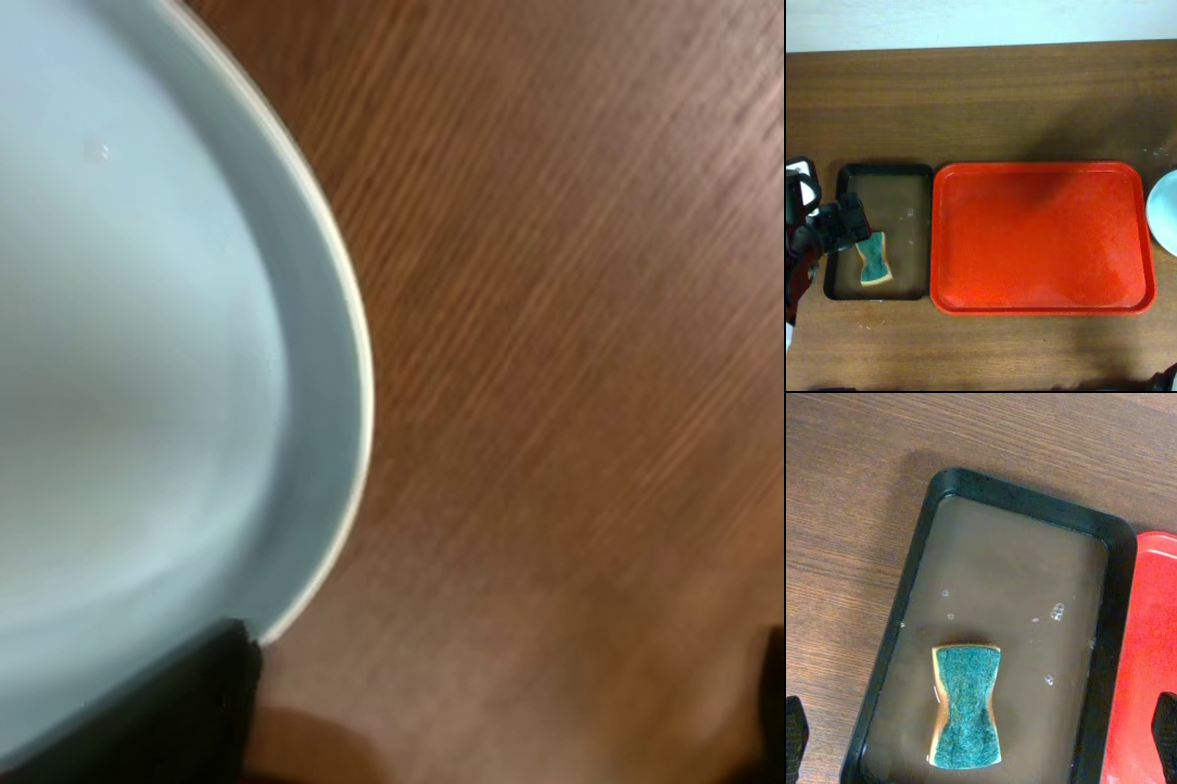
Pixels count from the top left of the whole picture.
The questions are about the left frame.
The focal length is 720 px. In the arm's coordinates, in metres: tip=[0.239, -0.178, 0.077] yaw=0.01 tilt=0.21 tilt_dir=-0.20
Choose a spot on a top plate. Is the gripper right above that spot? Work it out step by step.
Top plate: pixel (23, 352)
Spot straight below the gripper: (426, 375)
Gap right in the image ≈ -0.084 m
Gap up in the image ≈ 0.015 m
Image right, in the arm's axes = (cos(yaw), sin(yaw)) = (cos(0.01), sin(0.01)) = (1.000, 0.010)
Image up, in the arm's axes = (-sin(yaw), cos(yaw)) = (-0.010, 1.000)
Move = gap right × image right + gap up × image up = -0.084 × (1.000, 0.010) + 0.015 × (-0.010, 1.000) = (-0.084, 0.014) m
New position = tip + move = (0.239, -0.178) + (-0.084, 0.014) = (0.155, -0.164) m
Distance to move = √((-0.084)² + 0.014²) = 0.085 m
Lined up (within 0.02 m)? 0.085 ≥ 0.02, so no
